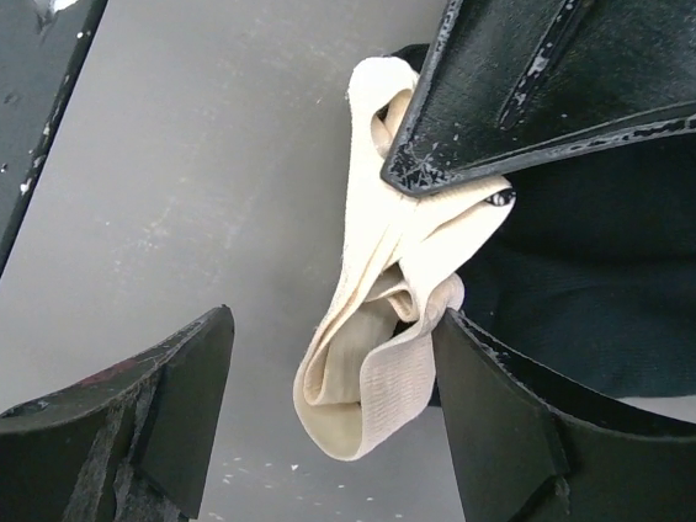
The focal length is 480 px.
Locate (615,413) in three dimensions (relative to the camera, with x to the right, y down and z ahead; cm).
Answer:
(4.1, 2.3, 7.4)

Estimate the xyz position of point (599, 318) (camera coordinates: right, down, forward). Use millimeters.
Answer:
(94, 21, 181)

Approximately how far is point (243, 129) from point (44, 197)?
7.5cm

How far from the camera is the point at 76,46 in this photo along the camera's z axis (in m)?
0.158

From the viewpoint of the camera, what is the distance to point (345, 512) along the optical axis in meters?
0.211

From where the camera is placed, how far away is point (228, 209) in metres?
0.175

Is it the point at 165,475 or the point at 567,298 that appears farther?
the point at 567,298

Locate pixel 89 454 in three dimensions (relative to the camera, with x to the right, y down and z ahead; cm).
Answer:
(-3.4, 2.6, 6.4)

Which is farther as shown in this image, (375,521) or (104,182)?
(375,521)

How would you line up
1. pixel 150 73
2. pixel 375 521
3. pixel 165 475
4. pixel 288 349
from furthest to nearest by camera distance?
pixel 375 521 → pixel 288 349 → pixel 150 73 → pixel 165 475

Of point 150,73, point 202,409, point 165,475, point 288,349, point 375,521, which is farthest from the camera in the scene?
point 375,521

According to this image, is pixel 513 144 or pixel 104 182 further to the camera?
pixel 104 182

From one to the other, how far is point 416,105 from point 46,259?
145 mm

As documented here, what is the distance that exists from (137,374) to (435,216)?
3.43 inches

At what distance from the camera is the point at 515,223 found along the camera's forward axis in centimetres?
17.4

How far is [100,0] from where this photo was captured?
0.155m

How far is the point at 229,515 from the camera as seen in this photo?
0.208 m

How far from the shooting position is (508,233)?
0.571 ft

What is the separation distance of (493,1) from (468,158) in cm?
3.6

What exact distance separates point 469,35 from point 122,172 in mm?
125

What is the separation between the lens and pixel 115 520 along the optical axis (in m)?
0.072

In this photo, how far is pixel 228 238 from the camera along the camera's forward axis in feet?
0.583

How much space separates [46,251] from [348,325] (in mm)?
115
